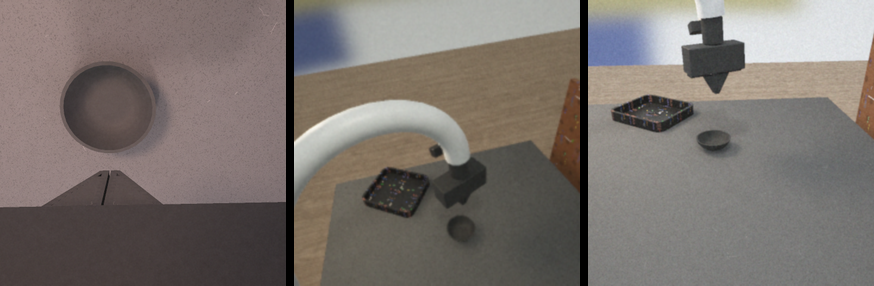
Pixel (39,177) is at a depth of 27.4 cm.
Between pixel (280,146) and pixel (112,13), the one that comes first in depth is pixel (112,13).
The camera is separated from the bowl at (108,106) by 24.3 cm.
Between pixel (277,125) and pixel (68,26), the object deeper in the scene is pixel (277,125).
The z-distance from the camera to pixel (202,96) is 24.9 cm.
